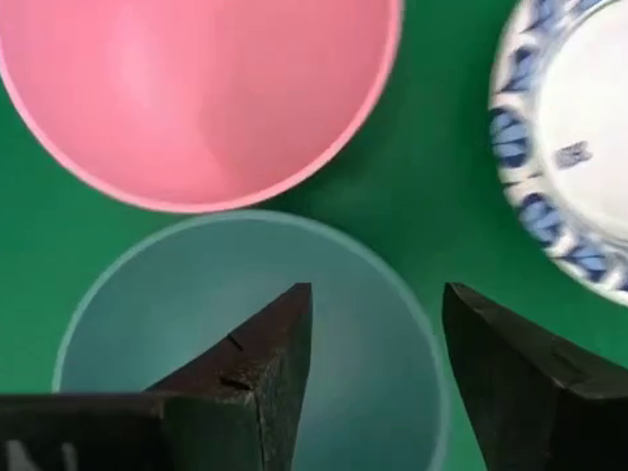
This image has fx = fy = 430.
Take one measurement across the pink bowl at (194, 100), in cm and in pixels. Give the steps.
Real size ≈ 12.9 cm
Edge pixels: (15, 105), (373, 105)
Size in the image = 373 - 15 = 358 px
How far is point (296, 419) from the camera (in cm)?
8.7
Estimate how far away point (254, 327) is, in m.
0.080
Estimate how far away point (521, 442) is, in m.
0.069
